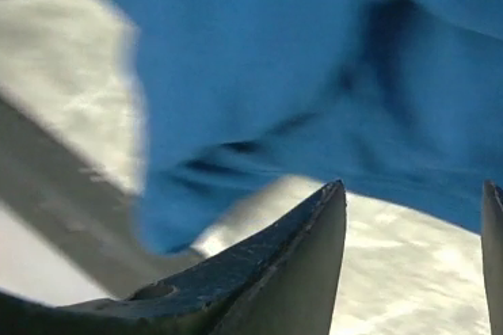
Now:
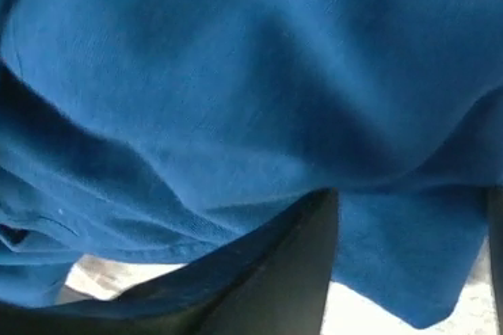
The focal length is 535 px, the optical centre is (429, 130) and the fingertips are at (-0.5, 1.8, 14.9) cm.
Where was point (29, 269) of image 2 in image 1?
[214, 190]
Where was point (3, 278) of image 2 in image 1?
[190, 196]
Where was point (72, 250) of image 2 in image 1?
[272, 174]
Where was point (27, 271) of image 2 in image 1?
[211, 193]
